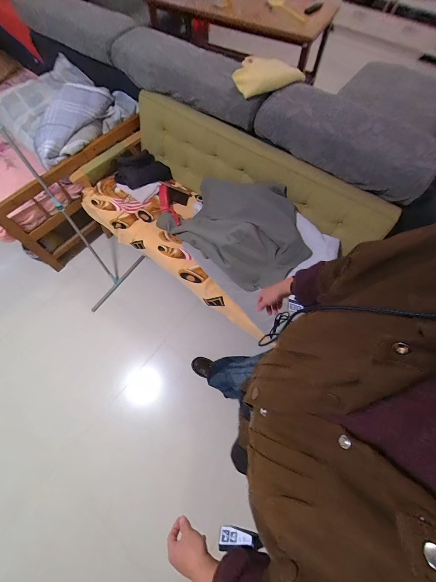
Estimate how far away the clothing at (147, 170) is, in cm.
145.6
